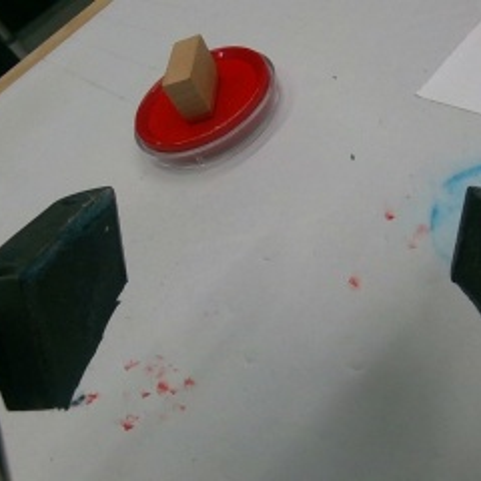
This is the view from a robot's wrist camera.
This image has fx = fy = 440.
the block span	4.0 cm.
the block depth (from camera)	19.3 cm.
